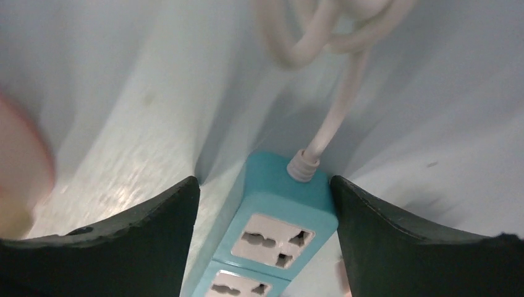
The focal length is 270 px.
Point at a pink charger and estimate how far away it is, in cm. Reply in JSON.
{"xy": [26, 160], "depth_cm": 12.7}
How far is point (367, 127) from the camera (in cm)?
13.2
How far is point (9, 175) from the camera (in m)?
0.119
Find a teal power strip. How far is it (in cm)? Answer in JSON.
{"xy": [277, 223], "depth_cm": 12.7}
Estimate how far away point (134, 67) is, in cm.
11.8
